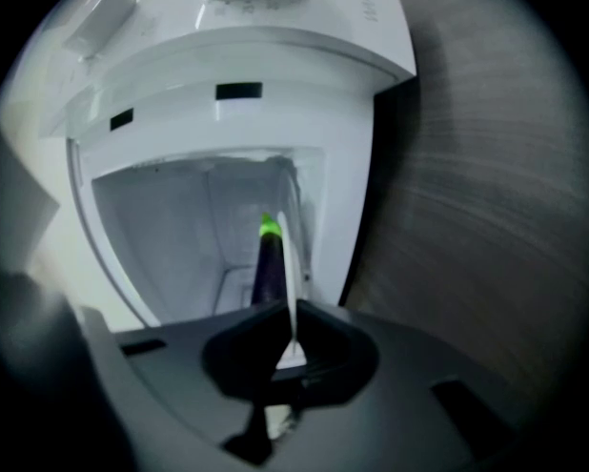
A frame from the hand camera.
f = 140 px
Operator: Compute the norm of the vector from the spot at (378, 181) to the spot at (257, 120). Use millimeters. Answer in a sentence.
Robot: A straight line from the spot at (378, 181) to the spot at (257, 120) would be 88 millimeters long.
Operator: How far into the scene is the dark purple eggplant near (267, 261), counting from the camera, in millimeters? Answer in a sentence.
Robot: Seen from the camera, the dark purple eggplant near (267, 261) lies at a depth of 131 millimeters.
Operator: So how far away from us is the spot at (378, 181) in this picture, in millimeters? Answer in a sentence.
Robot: The distance between the lens and the spot at (378, 181) is 91 millimeters.
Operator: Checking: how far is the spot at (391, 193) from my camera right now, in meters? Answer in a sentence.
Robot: From the viewpoint of this photo, the spot at (391, 193) is 0.080 meters away.
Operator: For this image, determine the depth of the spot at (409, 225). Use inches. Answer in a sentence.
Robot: Measured from the camera, the spot at (409, 225) is 2.7 inches away.
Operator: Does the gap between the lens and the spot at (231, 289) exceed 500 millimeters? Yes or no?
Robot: no
